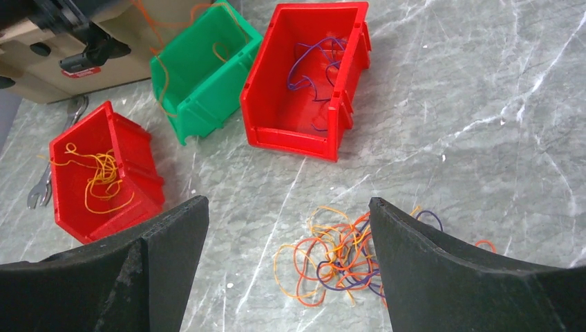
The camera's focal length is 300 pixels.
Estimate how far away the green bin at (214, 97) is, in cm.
42.6
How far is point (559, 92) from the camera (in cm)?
31.4
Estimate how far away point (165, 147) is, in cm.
47.5
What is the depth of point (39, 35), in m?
0.393
